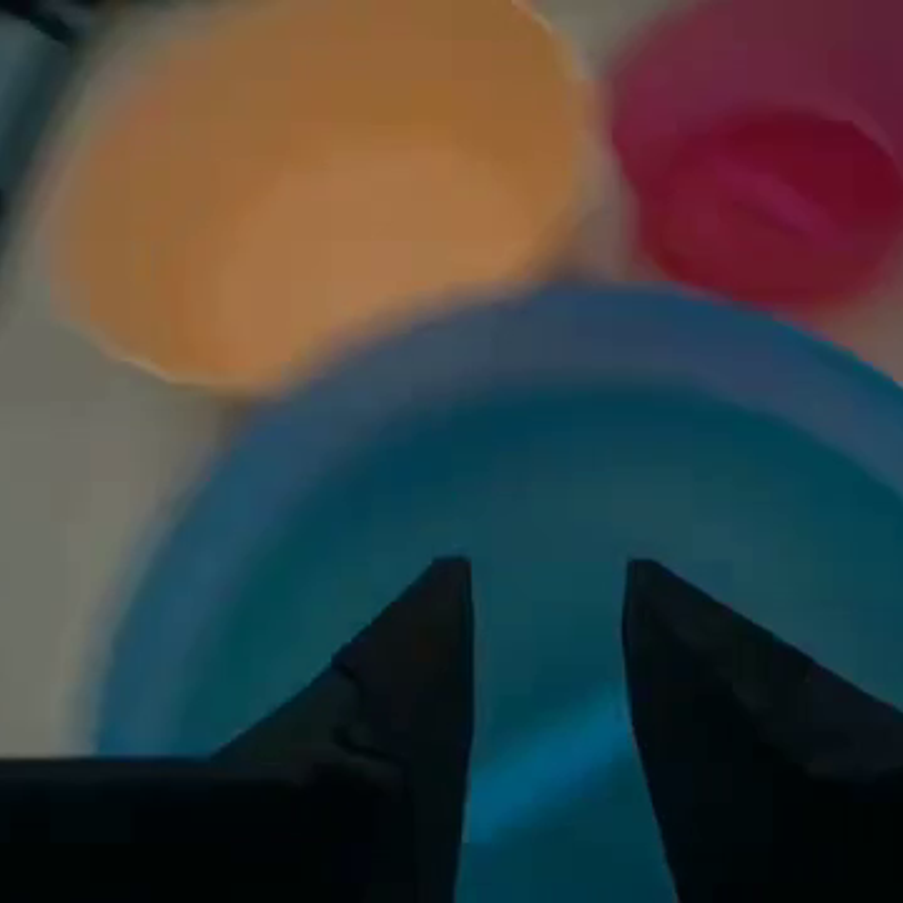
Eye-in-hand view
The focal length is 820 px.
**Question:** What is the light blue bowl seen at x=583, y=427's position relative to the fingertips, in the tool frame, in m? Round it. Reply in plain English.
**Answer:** 0.02 m right, 0.00 m up and 0.07 m forward in the gripper frame.

